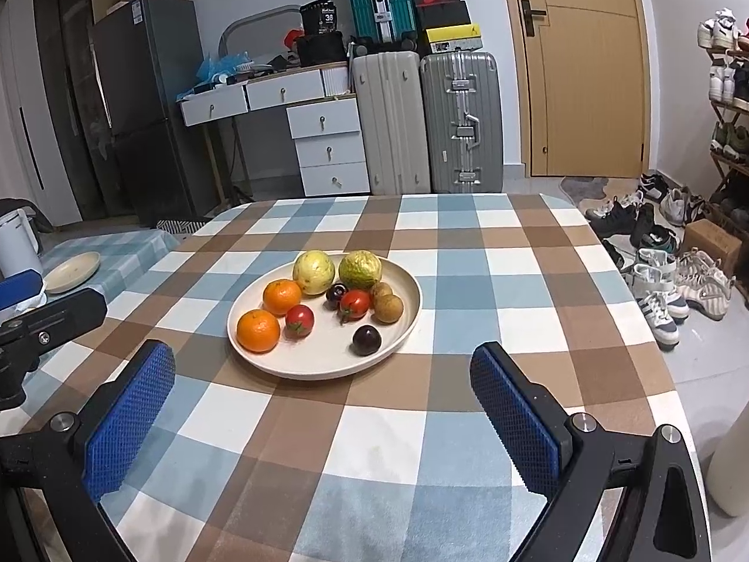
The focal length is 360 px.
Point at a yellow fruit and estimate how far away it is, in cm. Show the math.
Position in the image: (313, 271)
Endpoints: (300, 254), (327, 289)
Apparent span = √((327 - 300)² + (289 - 254)²) = 44 px
Physical span ≈ 5.0 cm
Depth = focal length · physical span / apparent span = 360 · 5.0 / 44 = 40.9 cm
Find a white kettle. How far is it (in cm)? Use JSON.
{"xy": [17, 239], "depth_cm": 82.8}
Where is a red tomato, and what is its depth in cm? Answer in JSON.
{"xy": [300, 318], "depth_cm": 34.7}
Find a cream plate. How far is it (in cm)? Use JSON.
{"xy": [323, 355], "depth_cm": 33.0}
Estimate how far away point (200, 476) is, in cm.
22.6
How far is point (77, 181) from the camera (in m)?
2.52
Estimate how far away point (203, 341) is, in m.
0.38
